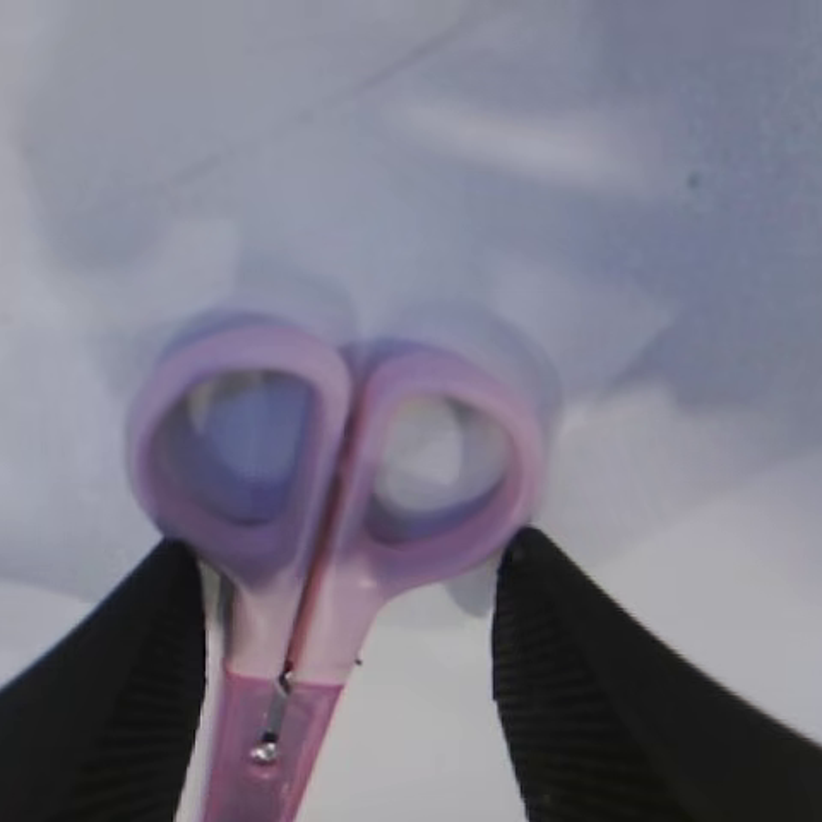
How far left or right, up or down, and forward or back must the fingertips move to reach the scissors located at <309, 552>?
left 5 mm / up 1 mm / back 1 mm
